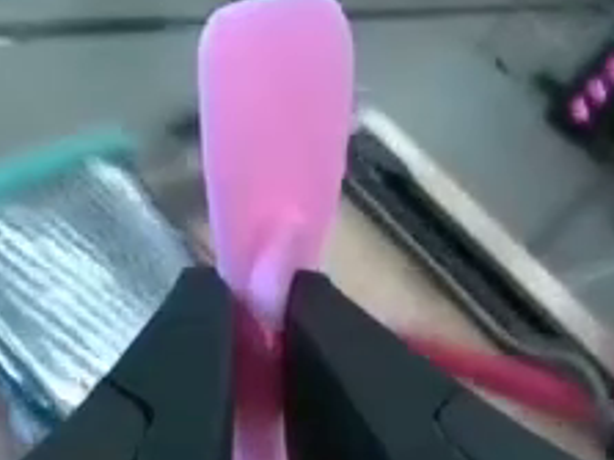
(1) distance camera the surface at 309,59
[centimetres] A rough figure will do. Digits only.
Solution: 11
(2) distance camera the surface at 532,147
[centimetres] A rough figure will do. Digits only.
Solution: 390
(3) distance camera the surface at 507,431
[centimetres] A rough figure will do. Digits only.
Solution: 7
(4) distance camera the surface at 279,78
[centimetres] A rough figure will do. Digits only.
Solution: 10
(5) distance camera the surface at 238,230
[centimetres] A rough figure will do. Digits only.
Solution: 10
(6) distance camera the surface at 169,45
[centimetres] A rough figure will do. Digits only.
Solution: 267
